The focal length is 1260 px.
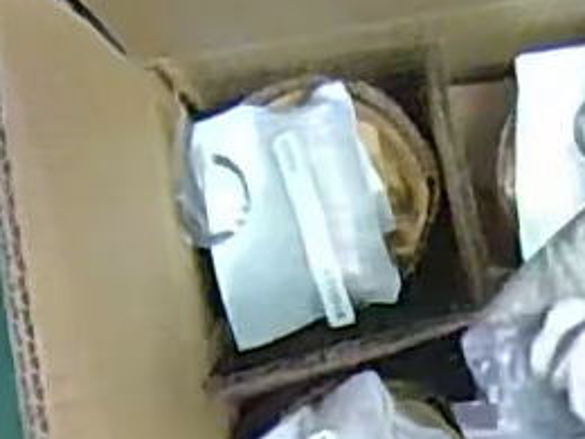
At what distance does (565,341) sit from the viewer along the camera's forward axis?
33.1 centimetres

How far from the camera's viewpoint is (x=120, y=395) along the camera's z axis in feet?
1.207

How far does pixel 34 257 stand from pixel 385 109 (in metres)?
0.254

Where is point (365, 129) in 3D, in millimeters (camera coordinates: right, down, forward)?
(31, -37, 534)

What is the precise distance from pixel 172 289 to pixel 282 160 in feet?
0.239

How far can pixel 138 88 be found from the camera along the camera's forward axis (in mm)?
463

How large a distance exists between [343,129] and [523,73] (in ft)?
0.248

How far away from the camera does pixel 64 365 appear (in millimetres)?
315

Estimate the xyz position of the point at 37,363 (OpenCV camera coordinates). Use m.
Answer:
(-0.060, 0.034, 0.299)

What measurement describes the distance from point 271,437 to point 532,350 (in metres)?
0.198

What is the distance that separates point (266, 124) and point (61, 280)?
7.93 inches

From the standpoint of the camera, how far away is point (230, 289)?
1.674 ft

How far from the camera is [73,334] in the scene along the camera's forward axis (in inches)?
13.02

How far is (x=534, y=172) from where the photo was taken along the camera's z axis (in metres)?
0.507

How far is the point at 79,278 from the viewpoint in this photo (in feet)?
1.125

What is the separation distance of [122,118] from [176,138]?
0.068m

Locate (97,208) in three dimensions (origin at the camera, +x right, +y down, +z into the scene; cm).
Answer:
(-5.7, -0.3, 37.7)

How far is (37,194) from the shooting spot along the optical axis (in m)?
0.315
